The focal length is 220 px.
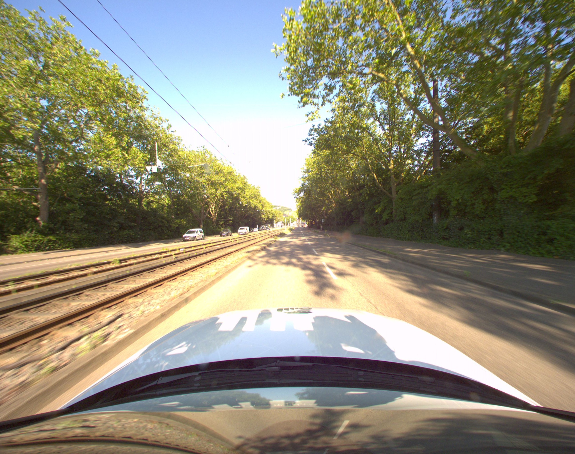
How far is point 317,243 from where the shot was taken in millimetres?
20514

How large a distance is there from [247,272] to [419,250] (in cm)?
936

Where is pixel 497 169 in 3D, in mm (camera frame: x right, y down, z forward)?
(9085, -2457, 9485)

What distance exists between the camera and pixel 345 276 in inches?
261

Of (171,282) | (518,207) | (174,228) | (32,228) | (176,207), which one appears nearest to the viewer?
(171,282)

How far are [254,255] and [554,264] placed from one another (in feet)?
37.0

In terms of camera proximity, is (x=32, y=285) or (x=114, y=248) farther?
(x=114, y=248)

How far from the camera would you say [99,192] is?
22.9 m

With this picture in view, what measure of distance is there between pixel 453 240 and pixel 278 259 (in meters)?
10.0

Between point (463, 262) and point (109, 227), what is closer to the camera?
point (463, 262)

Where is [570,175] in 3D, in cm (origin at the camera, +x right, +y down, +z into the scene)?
(922, -165, 713)

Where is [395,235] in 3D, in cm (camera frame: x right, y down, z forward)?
(926, 85, 1916)

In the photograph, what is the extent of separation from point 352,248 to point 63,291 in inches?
554

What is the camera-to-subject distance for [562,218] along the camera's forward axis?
7438 millimetres

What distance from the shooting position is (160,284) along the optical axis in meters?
5.68

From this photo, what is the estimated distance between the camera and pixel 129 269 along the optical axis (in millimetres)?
7445

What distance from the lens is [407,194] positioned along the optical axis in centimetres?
1752

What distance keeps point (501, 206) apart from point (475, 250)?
219cm

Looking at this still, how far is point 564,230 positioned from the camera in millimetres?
7215

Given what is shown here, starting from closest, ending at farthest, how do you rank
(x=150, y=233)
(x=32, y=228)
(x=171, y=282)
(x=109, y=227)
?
(x=171, y=282), (x=32, y=228), (x=109, y=227), (x=150, y=233)

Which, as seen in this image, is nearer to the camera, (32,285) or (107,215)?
(32,285)

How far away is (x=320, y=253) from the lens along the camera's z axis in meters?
12.6

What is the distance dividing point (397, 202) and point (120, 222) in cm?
2851
